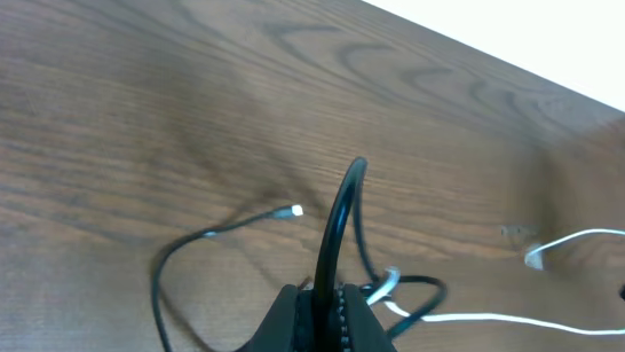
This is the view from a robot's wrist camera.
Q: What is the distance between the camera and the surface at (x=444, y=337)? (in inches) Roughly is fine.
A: 17in
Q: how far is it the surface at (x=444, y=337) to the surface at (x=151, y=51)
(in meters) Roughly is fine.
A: 0.43m
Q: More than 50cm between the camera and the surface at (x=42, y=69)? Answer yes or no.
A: no
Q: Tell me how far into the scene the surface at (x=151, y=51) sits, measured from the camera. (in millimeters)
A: 356mm
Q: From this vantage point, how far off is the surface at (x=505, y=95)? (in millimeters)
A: 621mm
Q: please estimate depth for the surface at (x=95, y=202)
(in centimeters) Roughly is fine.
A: 30cm
